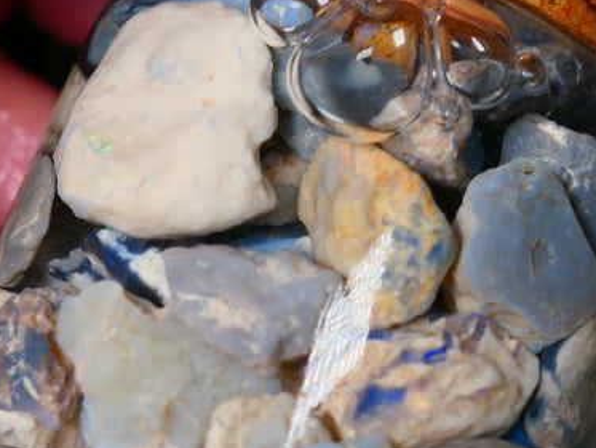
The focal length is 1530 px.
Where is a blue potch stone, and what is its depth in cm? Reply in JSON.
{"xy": [524, 255], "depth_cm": 8.3}
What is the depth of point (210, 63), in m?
0.086
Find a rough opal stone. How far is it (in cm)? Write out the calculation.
Pixel: (171, 125)
Edge pixels: (119, 229), (232, 8)
Span in pixels = sqrt((232 - 119)**2 + (229 - 8)**2) = 248 px
True span ~ 1.4 cm
Depth = focal length * true span / span in pixels = 1530 * 1.4 / 248 = 8.6 cm
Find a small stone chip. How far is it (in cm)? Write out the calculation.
Pixel: (374, 216)
Edge pixels: (320, 146), (432, 301)
Span in pixels = sqrt((432 - 320)**2 + (301 - 146)**2) = 191 px
True span ~ 1.0 cm
Depth = focal length * true span / span in pixels = 1530 * 1.0 / 191 = 8.0 cm
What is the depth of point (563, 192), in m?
0.085
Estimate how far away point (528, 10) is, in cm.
8.8
